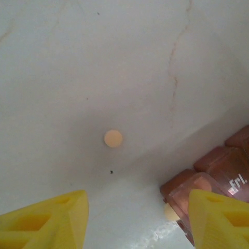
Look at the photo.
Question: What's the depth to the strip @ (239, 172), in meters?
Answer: 0.119 m

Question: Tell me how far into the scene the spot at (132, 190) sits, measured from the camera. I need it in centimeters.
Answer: 13.3 cm

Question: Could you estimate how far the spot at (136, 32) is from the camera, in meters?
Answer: 0.134 m

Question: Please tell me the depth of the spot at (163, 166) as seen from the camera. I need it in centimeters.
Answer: 13.6 cm

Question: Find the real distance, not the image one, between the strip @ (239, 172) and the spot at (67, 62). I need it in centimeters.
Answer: 12.5 cm

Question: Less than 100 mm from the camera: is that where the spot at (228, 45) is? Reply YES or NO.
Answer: NO

